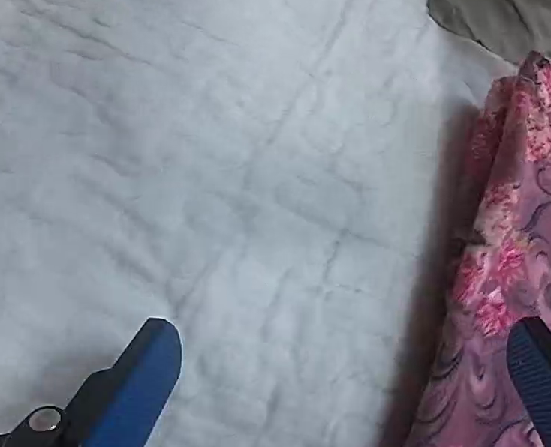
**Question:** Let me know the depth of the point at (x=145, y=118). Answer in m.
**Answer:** 0.148 m

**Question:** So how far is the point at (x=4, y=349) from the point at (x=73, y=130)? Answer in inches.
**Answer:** 2.9 in

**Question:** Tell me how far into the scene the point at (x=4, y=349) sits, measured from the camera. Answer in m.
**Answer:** 0.122 m

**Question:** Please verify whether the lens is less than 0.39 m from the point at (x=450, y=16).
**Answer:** yes

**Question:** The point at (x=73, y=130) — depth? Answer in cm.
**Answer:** 14.0 cm

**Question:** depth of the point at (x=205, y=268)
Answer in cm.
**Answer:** 14.5 cm

